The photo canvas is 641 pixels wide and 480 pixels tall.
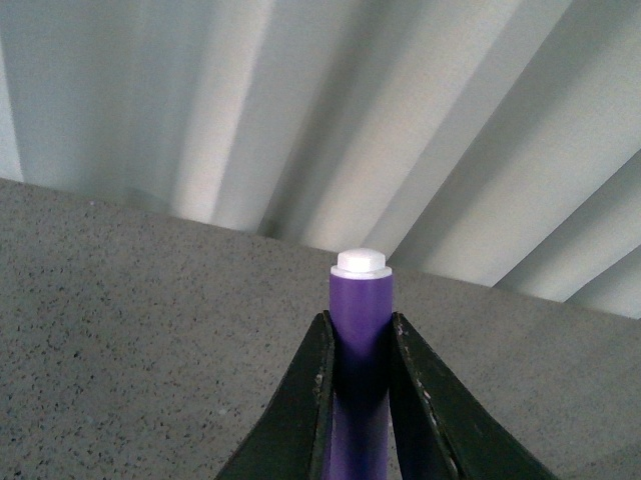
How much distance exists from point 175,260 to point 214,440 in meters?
0.154

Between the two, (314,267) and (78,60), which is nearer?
(78,60)

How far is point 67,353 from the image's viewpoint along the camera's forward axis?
24.4cm

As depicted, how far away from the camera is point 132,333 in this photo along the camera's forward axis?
0.271 metres

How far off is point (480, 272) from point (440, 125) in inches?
9.73

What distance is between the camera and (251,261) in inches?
14.72

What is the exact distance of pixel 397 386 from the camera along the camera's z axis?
79 millimetres

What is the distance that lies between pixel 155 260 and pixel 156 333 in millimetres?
72

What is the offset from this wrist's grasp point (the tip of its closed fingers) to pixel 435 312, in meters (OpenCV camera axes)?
(0.117, 0.052, 0.335)

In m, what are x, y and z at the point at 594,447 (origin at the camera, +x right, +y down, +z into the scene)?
(0.267, 0.197, 0.386)

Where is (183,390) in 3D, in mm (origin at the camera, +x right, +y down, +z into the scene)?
(-88, 93, 256)

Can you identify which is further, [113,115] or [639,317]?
[639,317]

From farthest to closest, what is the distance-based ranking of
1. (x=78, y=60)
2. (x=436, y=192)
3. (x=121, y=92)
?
(x=436, y=192), (x=121, y=92), (x=78, y=60)

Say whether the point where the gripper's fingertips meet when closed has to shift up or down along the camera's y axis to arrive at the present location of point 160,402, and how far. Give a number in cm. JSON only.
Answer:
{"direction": "down", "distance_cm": 7.5}

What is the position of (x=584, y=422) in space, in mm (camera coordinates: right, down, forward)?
(272, 182, 407)

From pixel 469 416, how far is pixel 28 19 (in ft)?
1.091

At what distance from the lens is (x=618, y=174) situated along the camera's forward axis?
17.06 inches

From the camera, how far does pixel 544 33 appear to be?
320mm

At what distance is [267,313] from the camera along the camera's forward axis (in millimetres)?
335

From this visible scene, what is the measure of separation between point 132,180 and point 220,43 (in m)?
0.164

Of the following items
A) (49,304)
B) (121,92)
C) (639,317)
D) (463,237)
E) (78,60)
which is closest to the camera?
(49,304)

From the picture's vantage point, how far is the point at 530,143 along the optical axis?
1.292ft

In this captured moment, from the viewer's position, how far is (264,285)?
1.174 feet

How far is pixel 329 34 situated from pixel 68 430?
0.301 metres

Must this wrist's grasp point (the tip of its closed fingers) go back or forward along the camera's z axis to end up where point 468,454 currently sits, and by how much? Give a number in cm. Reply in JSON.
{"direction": "back", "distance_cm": 4.3}

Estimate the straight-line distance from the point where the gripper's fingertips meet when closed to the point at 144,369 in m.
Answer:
0.205

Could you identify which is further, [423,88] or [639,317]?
[639,317]
